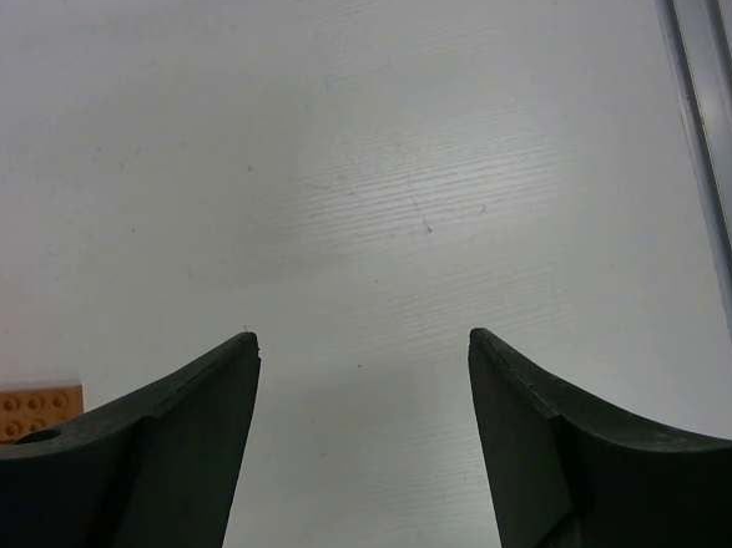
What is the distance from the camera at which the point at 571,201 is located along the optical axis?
1.038 feet

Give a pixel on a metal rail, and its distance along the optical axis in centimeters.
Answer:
(715, 162), 31.3 centimeters

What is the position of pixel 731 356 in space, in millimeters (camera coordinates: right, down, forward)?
(238, 54, 310)

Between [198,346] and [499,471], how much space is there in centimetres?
25.7

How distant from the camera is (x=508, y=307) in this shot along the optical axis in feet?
1.041

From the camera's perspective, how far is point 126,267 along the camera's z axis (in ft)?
1.080

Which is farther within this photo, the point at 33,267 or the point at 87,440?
the point at 33,267

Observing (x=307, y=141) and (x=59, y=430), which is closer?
(x=59, y=430)

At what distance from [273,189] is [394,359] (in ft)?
0.447

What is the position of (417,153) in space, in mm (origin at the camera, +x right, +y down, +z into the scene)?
(34, -79, 322)

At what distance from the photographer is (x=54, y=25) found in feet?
1.094

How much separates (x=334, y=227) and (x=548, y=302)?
0.482ft

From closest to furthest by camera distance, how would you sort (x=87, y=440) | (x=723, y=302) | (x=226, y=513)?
(x=87, y=440), (x=226, y=513), (x=723, y=302)

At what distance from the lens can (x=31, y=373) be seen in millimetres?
331

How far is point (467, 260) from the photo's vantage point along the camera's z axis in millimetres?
319

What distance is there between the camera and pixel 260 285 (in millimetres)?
325

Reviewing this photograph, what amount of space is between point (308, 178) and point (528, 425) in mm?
262

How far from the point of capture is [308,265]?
32.4 centimetres
